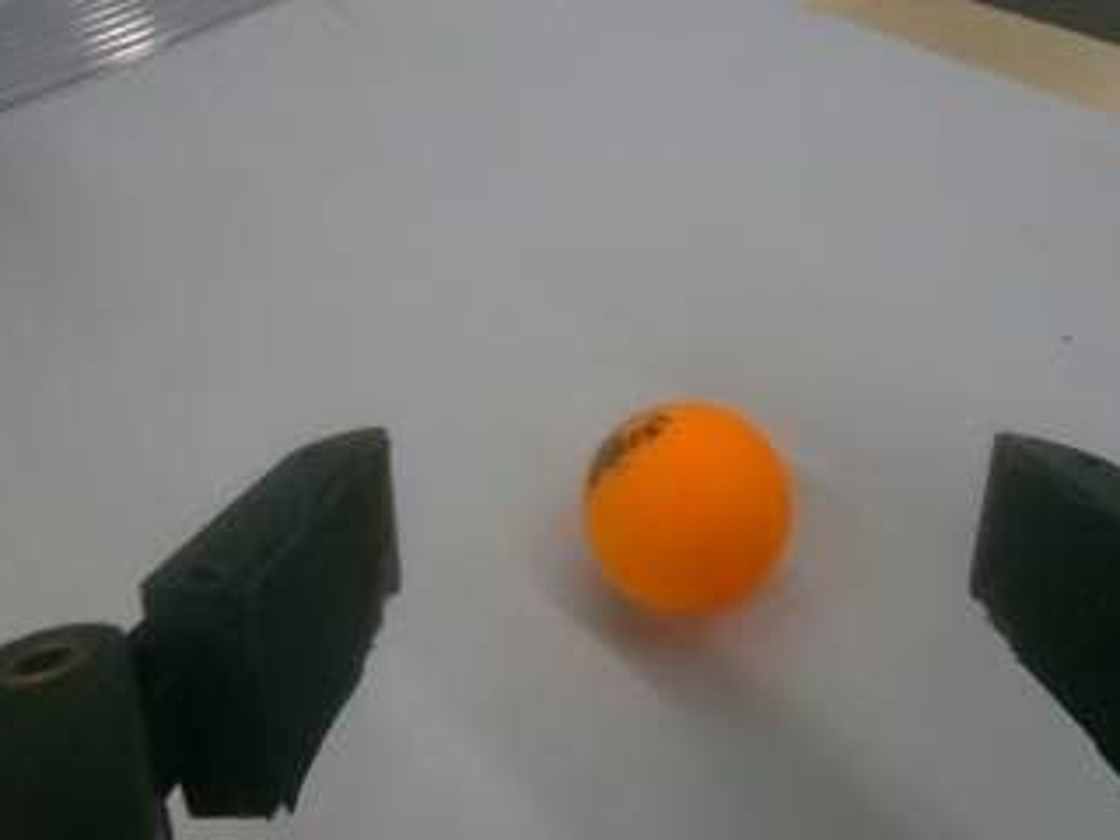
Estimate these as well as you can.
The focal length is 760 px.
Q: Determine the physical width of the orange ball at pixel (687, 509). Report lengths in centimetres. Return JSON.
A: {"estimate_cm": 4.0}
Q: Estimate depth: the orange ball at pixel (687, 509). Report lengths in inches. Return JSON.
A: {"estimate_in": 5.3}
